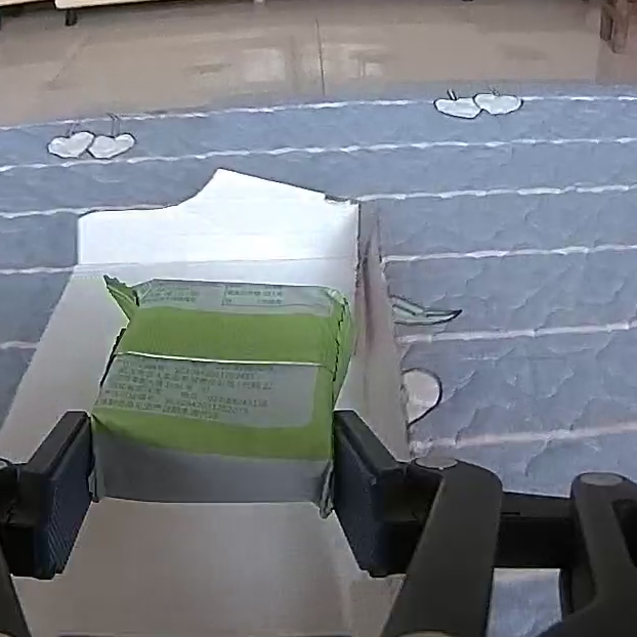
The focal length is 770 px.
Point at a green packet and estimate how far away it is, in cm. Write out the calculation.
Position in the image: (221, 372)
Endpoints: (101, 387), (338, 395)
Apparent span = sqrt((338 - 101)**2 + (395 - 387)**2) = 237 px
Physical span ~ 4.1 cm
Depth = focal length * physical span / apparent span = 770 * 4.1 / 237 = 13.3 cm
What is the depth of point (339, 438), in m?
0.12
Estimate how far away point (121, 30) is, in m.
2.40
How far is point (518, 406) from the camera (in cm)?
29.2
